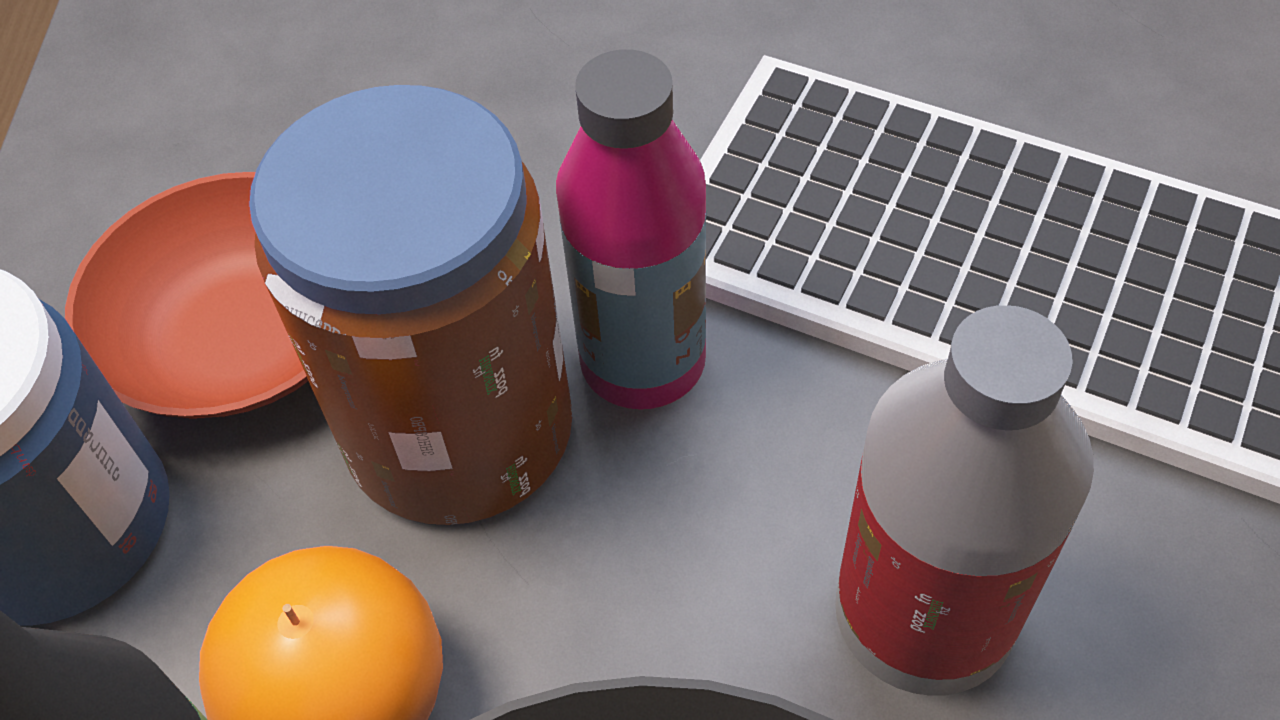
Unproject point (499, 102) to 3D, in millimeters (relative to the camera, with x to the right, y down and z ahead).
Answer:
(-65, -119, 617)

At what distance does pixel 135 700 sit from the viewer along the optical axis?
30.2 centimetres

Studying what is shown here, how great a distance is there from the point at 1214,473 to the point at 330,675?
1.048ft

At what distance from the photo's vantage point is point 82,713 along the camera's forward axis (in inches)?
11.23

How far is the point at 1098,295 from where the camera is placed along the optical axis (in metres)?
0.521

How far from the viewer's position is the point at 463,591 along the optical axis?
0.480 meters

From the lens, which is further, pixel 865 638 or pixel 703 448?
pixel 703 448

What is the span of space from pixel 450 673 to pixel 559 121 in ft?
0.864

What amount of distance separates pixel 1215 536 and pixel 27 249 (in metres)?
0.495

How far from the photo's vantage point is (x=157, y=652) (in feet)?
1.547

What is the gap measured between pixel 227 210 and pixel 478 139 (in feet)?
0.651

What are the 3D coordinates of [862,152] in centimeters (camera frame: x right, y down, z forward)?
(9.5, -8.8, 56.8)

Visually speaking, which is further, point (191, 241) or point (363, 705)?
point (191, 241)

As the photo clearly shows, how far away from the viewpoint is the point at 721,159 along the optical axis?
0.569 m

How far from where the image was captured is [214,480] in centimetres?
51.0

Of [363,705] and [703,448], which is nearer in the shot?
[363,705]

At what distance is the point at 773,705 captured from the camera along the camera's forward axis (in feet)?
1.332
